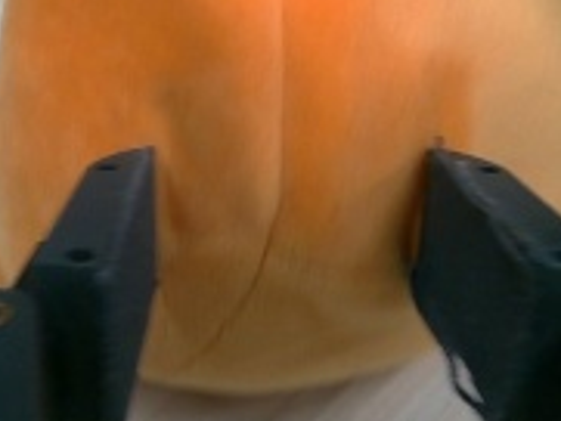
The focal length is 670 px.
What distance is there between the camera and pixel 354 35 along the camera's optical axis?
11.3 centimetres

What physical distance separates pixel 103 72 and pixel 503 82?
63 millimetres

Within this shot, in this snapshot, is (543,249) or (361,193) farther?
(361,193)

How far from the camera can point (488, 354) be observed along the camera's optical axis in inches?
3.34

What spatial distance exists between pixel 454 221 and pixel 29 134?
7.3 cm

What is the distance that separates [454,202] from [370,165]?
0.01 m

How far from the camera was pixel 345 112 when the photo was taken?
105 mm

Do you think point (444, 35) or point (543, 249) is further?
point (444, 35)

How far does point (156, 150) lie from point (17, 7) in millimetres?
41

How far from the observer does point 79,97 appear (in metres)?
0.11

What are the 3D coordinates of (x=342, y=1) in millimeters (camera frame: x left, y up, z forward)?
(-10, 36, 113)

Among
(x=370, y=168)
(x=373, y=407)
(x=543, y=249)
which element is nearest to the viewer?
(x=543, y=249)

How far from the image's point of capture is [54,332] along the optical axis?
7.3 centimetres

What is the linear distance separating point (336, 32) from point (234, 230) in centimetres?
3.9

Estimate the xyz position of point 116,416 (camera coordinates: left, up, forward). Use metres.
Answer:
(0.020, -0.024, 0.080)

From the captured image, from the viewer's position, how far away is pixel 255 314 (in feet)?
0.35

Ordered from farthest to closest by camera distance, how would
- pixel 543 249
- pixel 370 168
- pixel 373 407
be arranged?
pixel 373 407 > pixel 370 168 > pixel 543 249

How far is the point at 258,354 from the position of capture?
4.93 inches

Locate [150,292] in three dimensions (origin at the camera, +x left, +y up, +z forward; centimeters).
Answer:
(1.9, -1.2, 9.6)

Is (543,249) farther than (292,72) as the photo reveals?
No

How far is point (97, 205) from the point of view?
8.4 centimetres

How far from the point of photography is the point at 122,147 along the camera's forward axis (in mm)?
105
